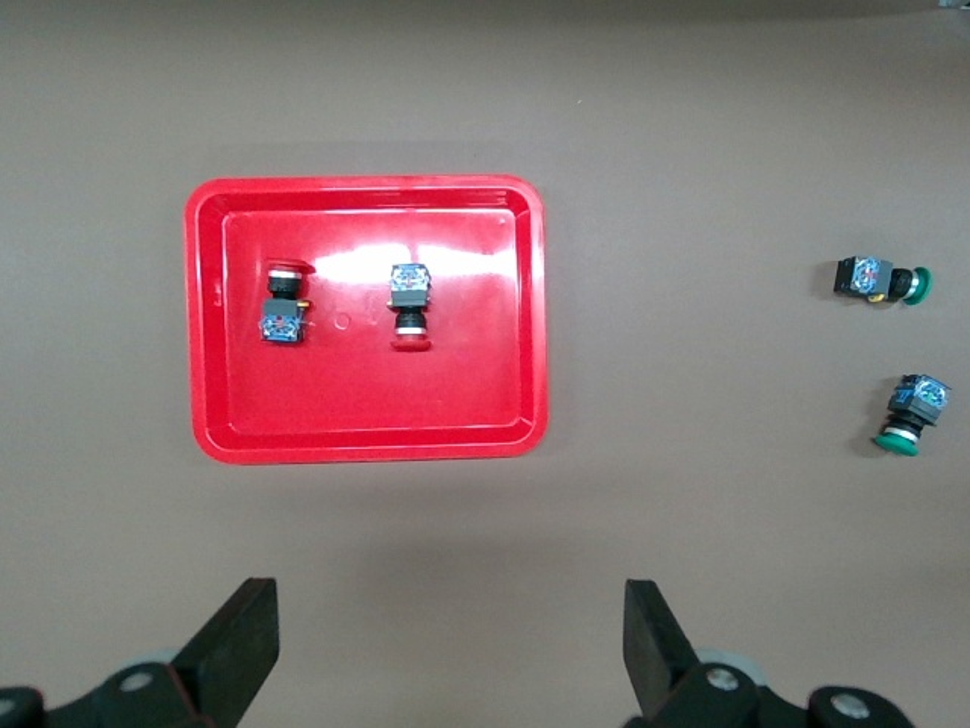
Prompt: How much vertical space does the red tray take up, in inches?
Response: It stands 1.2 inches high.

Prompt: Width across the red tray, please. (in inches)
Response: I'd say 12.9 inches.

